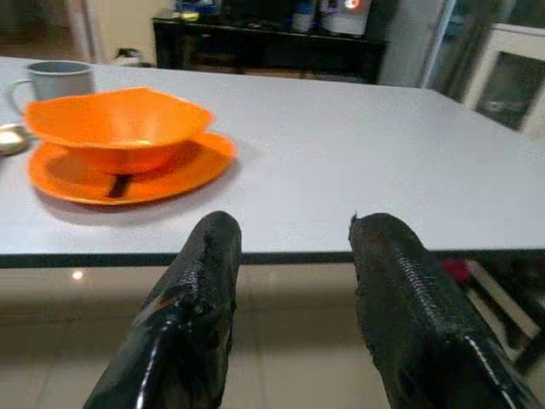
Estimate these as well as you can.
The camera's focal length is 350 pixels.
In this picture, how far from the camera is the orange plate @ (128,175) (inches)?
15.2 inches
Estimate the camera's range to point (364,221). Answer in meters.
0.095 meters
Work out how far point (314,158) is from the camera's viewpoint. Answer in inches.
19.2 inches
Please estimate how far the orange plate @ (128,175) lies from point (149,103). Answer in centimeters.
12.6 centimeters
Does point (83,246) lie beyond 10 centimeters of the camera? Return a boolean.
true
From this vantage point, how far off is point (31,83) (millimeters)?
454 millimeters
